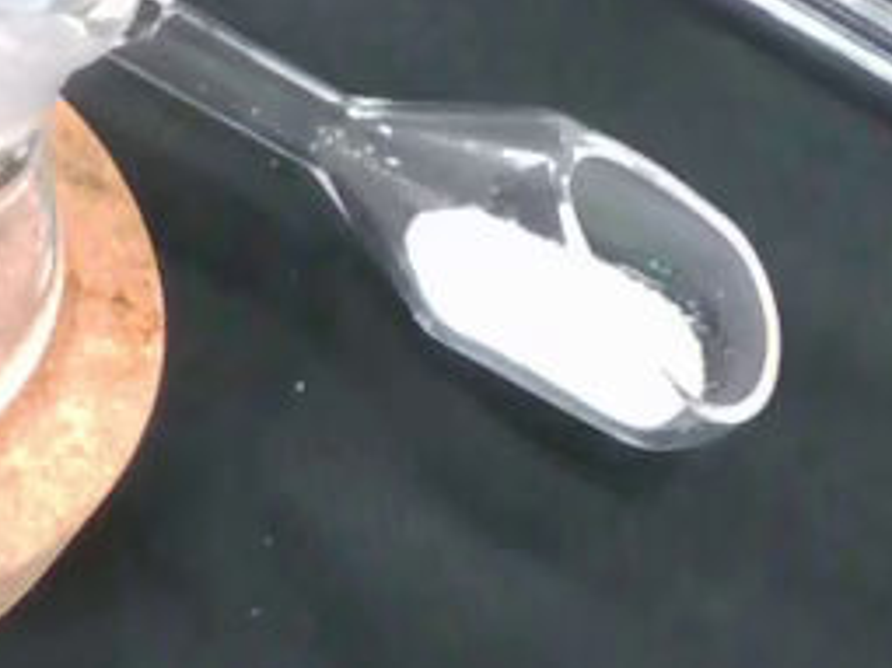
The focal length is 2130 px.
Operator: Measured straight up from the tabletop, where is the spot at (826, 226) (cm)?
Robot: 0.0 cm
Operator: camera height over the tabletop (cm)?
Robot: 23.6 cm
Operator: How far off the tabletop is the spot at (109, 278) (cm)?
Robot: 2.9 cm
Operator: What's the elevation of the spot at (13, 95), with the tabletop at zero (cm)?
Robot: 8.1 cm
